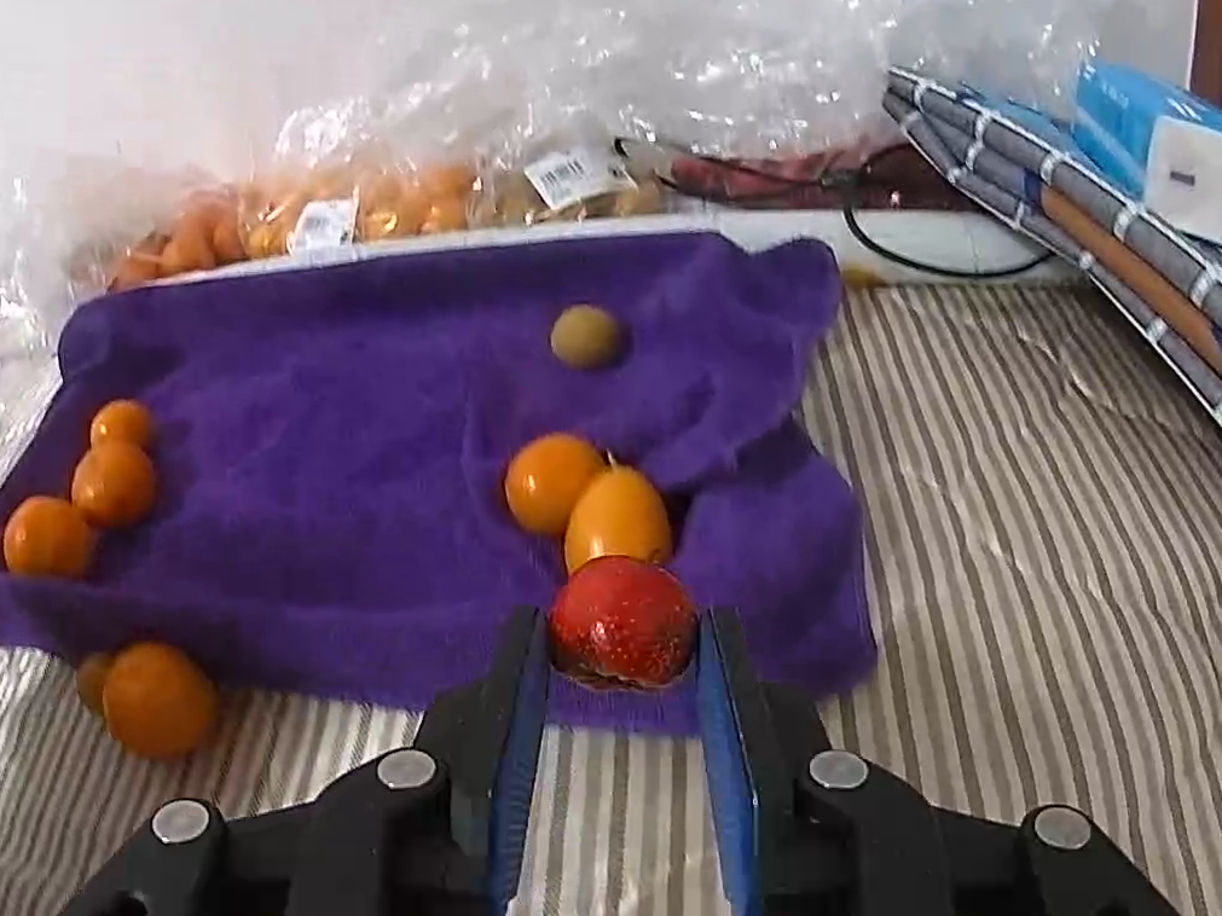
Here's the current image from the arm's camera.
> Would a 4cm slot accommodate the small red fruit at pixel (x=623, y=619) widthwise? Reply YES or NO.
YES
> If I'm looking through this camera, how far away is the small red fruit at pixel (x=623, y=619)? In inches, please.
roughly 4.4in
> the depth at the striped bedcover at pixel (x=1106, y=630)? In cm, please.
roughly 19.3cm
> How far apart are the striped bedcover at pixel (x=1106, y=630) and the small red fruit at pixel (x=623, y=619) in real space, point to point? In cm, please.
roughly 17.6cm
